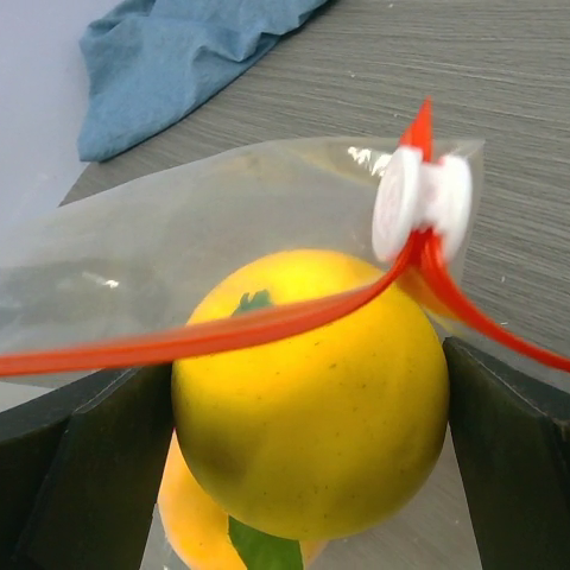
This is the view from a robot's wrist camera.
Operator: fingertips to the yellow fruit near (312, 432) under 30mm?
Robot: No.
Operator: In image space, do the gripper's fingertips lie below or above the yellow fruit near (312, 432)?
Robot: Above.
